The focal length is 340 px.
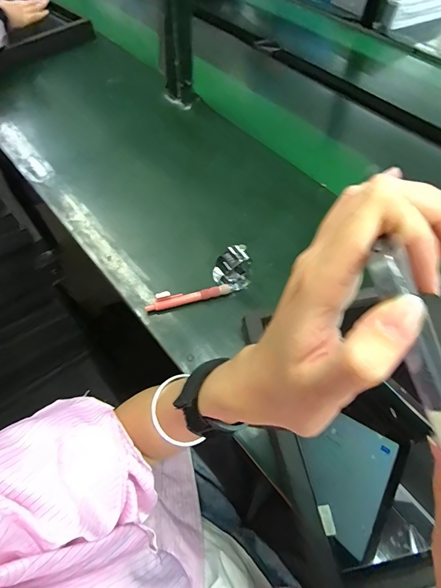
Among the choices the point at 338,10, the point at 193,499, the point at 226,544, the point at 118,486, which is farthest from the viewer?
the point at 338,10

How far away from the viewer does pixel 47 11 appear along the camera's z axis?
899mm

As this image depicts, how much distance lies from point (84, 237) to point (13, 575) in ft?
1.438

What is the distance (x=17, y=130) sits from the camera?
2.357ft

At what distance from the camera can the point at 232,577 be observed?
390 millimetres

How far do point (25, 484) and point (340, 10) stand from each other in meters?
1.588

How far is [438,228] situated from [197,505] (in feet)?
1.528

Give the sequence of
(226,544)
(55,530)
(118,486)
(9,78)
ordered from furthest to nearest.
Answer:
(9,78) > (226,544) > (118,486) > (55,530)

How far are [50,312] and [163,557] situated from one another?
2.294 ft

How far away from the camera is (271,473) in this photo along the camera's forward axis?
37.5 cm

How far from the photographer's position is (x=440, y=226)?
142 millimetres

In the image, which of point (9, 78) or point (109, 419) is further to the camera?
point (9, 78)

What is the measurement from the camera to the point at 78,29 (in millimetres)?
882

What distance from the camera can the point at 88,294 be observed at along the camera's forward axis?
94.7 cm

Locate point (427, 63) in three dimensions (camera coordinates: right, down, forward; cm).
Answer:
(62.4, -69.5, 103.0)

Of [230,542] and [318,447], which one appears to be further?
[318,447]

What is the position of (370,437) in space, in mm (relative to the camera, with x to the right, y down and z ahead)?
(198, 189, 452)

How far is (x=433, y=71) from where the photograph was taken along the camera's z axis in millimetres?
1031

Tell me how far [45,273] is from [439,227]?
81.3 centimetres

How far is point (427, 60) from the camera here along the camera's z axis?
1028mm

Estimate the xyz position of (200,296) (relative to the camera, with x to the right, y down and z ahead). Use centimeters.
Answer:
(-2.9, 0.3, 47.8)

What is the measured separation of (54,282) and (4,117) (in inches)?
14.78

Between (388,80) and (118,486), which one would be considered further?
(388,80)
